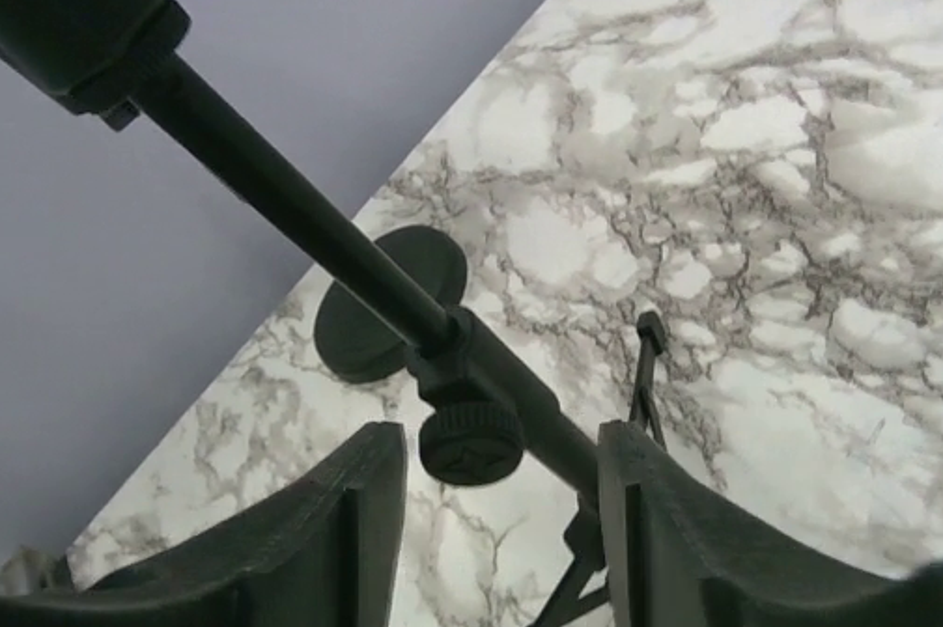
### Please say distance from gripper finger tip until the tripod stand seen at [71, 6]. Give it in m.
0.100m

